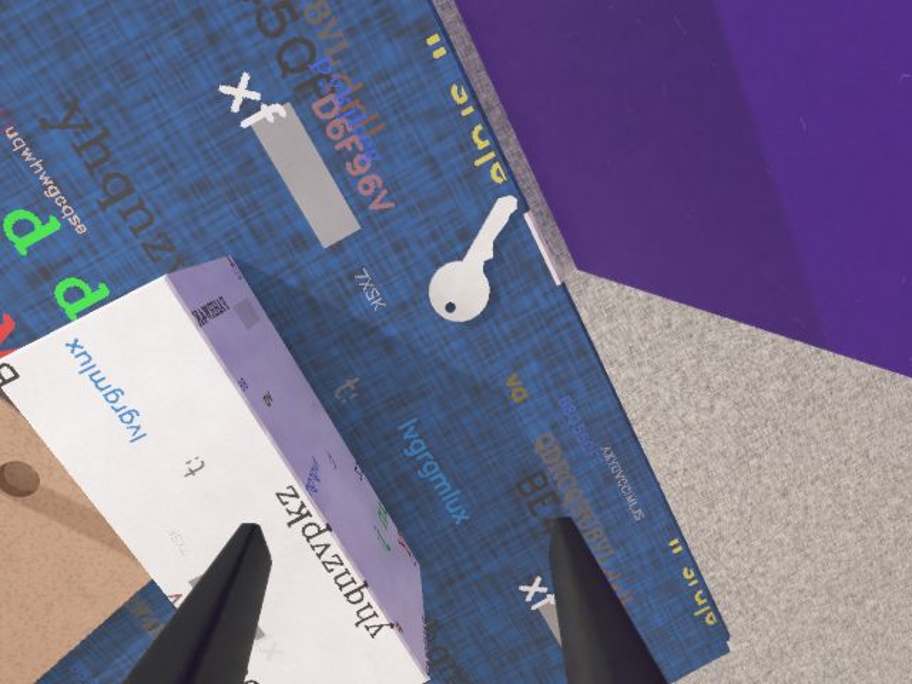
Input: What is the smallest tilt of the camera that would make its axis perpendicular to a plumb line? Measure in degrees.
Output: 74
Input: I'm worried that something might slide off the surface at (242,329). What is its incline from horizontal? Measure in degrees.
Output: 90
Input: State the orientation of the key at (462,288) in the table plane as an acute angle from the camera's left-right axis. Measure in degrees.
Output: 69
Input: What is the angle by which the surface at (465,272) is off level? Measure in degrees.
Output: 0
